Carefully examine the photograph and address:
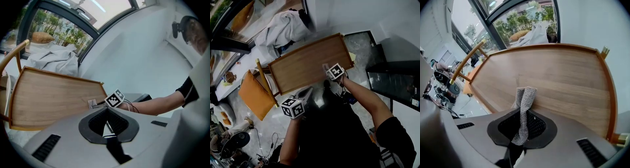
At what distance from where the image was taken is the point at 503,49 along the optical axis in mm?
291

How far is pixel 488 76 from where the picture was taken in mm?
235

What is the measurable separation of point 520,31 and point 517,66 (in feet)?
5.507

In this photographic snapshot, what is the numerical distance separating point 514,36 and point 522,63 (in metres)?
1.471

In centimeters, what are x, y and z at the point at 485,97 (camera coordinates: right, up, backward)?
(-14.6, -5.1, -17.6)

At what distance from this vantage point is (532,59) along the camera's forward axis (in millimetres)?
180

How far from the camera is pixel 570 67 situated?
11.8 centimetres

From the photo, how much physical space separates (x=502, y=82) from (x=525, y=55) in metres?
0.136

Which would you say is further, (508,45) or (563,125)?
(508,45)

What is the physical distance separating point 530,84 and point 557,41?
1.945ft

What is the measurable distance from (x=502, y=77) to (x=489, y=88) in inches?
2.73

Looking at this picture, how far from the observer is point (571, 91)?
9.6 cm

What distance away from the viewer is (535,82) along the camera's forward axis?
0.445ft

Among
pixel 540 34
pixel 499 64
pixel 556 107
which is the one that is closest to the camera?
pixel 556 107

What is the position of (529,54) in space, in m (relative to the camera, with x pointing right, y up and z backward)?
(0.016, 0.115, -0.199)

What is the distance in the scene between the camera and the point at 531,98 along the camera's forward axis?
0.325ft

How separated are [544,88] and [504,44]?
1.095 meters

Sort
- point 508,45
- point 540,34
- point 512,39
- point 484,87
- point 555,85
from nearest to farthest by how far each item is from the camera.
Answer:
1. point 555,85
2. point 484,87
3. point 540,34
4. point 508,45
5. point 512,39

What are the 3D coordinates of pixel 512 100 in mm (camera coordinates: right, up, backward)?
(-31, -43, -134)

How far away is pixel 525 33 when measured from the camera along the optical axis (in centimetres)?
111.3

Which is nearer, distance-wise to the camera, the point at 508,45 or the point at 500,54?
the point at 500,54

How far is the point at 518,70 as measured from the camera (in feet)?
0.584
